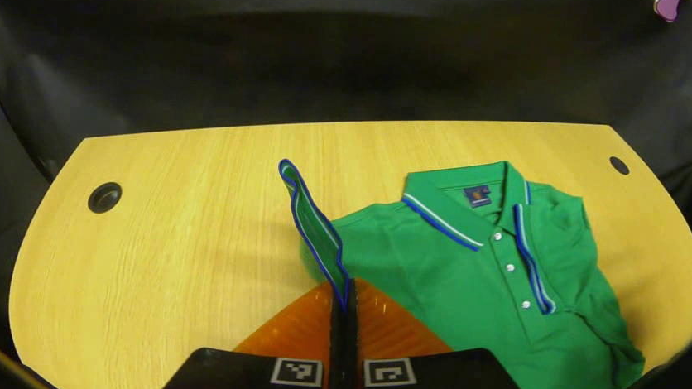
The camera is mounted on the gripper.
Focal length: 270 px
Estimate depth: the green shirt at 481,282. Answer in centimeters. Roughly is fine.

17 cm

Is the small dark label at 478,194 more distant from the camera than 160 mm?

Yes

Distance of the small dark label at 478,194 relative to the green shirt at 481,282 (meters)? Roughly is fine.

0.10 m

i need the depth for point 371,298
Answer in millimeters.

115 mm

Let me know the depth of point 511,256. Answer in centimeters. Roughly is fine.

18 cm

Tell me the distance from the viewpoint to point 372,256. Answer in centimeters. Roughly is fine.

19 cm

